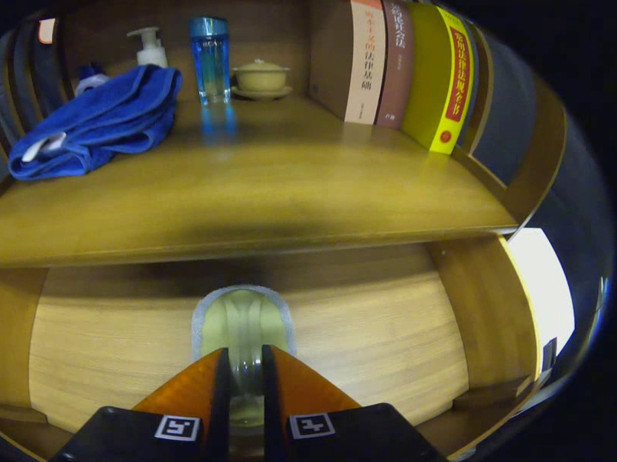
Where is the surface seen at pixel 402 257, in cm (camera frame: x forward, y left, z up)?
(29.4, -11.8, -3.4)

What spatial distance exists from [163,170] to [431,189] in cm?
20.8

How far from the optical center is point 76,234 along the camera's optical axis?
102 millimetres

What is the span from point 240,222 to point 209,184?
4.4 cm

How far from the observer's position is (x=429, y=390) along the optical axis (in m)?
0.18

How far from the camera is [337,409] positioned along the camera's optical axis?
0.229ft

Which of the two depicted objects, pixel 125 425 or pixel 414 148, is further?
pixel 414 148

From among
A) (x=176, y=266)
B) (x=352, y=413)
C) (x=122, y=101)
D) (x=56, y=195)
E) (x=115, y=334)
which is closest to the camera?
(x=352, y=413)

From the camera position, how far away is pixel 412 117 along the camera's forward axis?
0.858ft

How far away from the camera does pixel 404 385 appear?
0.613 feet

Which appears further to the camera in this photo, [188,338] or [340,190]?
[188,338]

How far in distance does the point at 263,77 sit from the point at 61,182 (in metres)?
0.28

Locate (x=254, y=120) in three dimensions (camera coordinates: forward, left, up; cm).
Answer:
(24.1, 5.0, 13.8)

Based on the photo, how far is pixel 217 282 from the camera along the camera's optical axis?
0.753 ft

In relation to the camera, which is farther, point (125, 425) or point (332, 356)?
point (332, 356)

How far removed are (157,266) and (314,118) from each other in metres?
0.26

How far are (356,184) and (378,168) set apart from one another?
4.1cm

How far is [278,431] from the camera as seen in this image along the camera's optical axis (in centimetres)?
5.4

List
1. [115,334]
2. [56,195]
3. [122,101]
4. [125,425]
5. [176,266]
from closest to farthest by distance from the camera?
1. [125,425]
2. [56,195]
3. [122,101]
4. [115,334]
5. [176,266]

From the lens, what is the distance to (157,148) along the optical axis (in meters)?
0.18

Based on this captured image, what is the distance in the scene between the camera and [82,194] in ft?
0.41

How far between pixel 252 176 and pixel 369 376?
218 millimetres

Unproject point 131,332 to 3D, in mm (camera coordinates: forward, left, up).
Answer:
(173, 162, -110)
